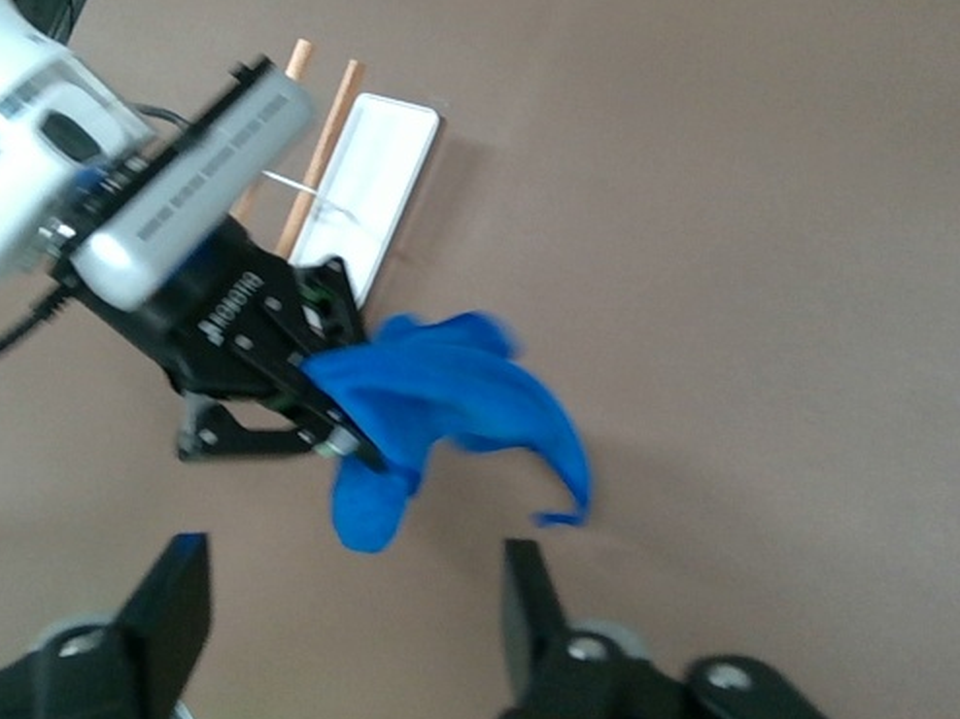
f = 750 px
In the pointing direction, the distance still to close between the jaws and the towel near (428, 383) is 0.152 metres.
